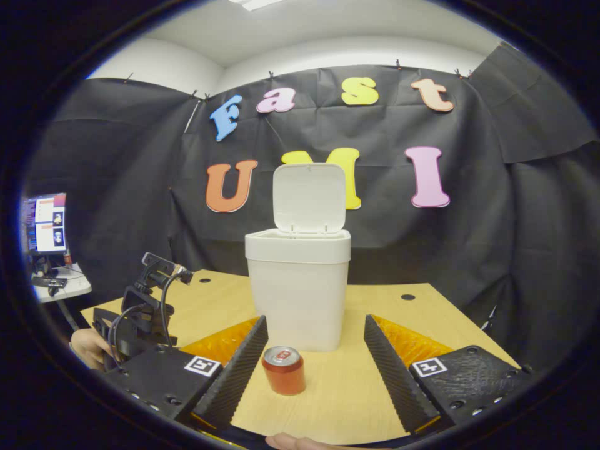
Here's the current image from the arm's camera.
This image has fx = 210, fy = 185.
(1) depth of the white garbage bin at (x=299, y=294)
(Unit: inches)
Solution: 14.0 inches
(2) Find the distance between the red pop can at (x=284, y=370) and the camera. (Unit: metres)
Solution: 0.216 metres
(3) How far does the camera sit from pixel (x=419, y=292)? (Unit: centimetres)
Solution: 63.8 centimetres
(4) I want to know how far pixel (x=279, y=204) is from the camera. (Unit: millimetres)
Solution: 539 millimetres
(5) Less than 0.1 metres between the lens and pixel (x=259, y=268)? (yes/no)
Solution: no
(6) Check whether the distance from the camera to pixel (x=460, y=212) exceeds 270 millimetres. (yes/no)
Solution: yes
